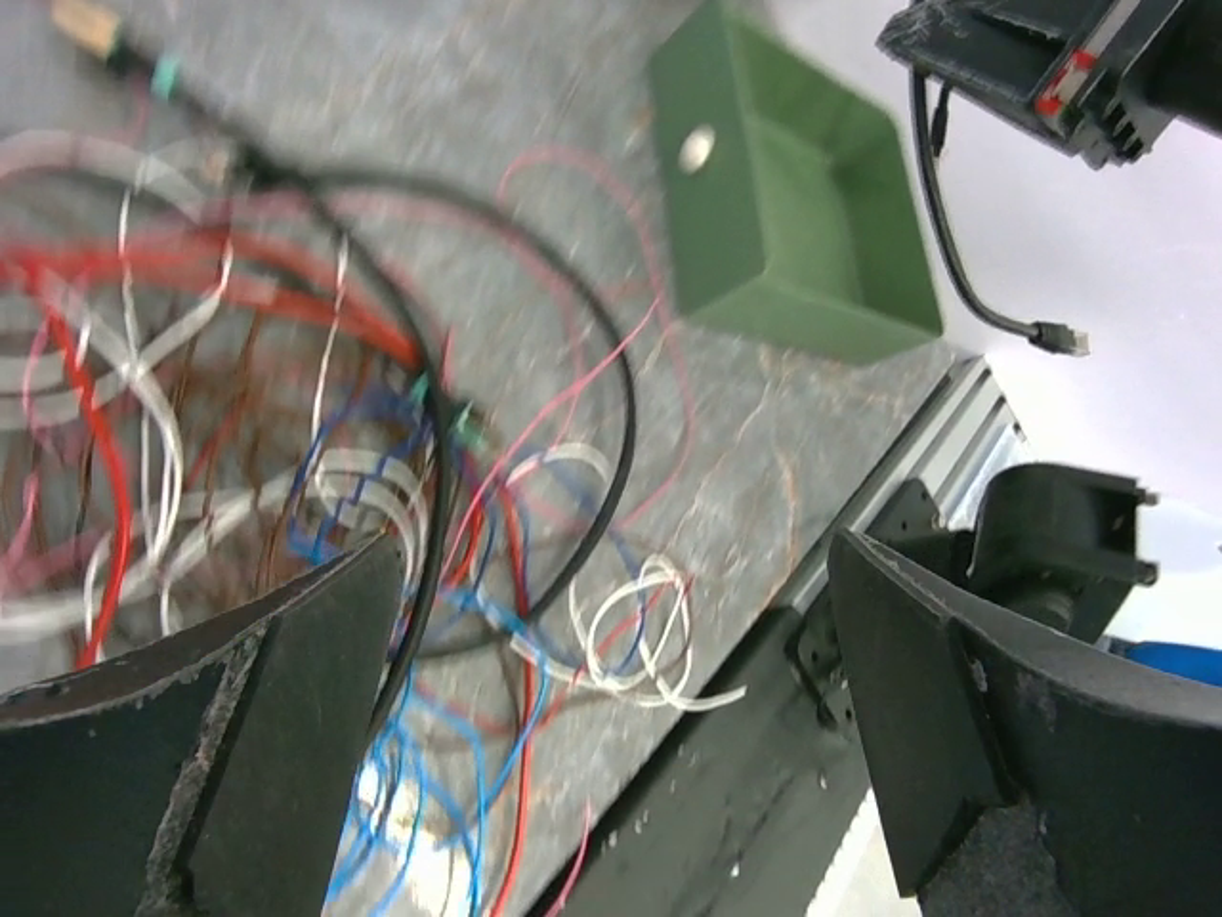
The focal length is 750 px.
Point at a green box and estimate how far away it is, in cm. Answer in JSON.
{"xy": [795, 230], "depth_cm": 53.0}
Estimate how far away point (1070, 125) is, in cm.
25.2
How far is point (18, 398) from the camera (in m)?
0.227
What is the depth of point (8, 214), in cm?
23.8
